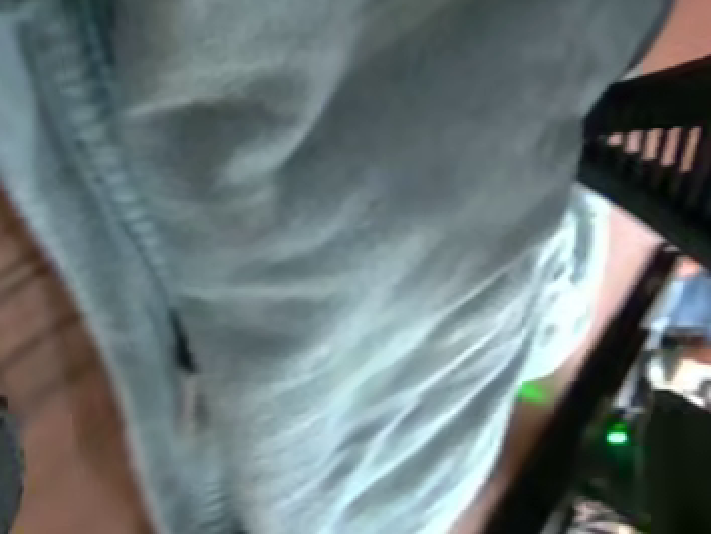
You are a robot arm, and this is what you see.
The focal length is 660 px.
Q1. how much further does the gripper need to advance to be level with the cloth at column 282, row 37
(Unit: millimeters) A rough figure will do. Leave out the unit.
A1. 18

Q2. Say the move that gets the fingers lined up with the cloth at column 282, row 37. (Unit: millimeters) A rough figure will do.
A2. 6 to the left, then 53 up

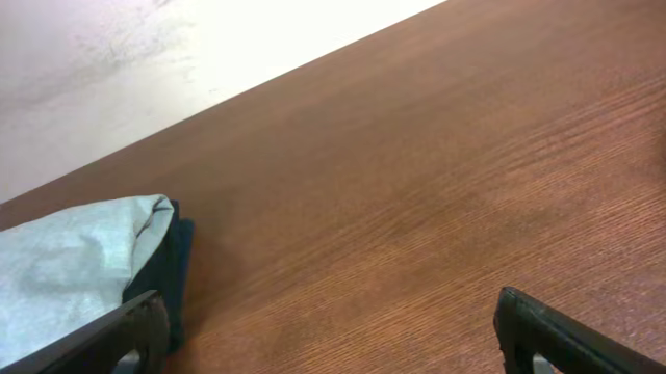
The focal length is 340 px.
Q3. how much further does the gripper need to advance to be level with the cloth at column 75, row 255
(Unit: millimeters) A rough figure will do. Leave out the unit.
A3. 122

